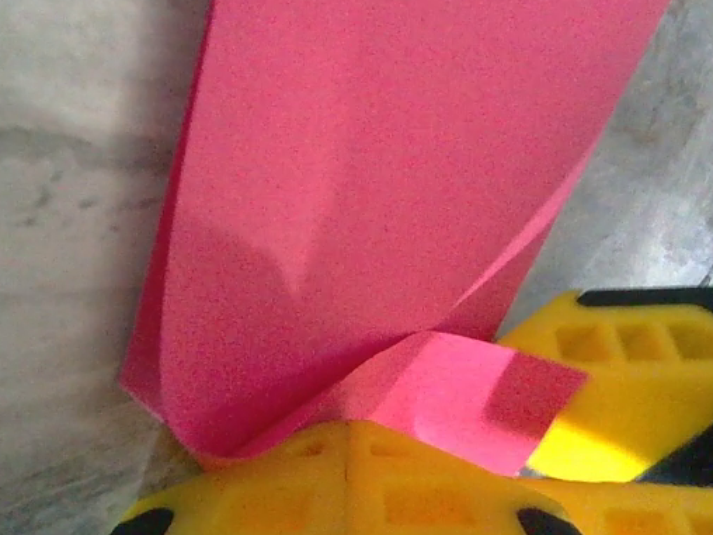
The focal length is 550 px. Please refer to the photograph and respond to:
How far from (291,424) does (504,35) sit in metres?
0.061

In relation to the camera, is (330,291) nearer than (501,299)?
Yes

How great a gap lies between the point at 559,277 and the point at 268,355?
110 millimetres

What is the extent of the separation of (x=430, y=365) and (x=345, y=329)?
0.104 ft

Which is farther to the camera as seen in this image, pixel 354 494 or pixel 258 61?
pixel 354 494

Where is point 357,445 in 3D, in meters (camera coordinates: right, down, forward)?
(0.000, 0.026, 0.081)

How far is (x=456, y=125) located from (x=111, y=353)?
52 millimetres

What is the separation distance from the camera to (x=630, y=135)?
0.467 feet

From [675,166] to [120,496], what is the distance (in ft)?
0.682

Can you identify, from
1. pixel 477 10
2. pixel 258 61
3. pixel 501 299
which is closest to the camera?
pixel 258 61

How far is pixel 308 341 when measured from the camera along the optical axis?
7.3cm

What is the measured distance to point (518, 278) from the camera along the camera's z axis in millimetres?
125

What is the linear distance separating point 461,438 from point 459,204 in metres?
0.056

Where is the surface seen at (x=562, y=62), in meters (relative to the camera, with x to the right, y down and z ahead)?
(0.034, -0.034, 0.091)

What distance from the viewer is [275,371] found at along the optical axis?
70 mm

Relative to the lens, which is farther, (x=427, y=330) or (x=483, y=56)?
(x=427, y=330)

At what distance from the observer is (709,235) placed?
1.298ft

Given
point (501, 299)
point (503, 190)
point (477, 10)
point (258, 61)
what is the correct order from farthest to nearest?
point (501, 299) > point (503, 190) > point (477, 10) > point (258, 61)

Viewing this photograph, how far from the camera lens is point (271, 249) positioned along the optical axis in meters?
0.060

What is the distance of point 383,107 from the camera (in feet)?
0.206

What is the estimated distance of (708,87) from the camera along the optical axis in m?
0.181

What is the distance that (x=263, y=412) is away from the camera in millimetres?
72

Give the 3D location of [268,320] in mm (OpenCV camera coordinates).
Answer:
(-10, 6, 65)
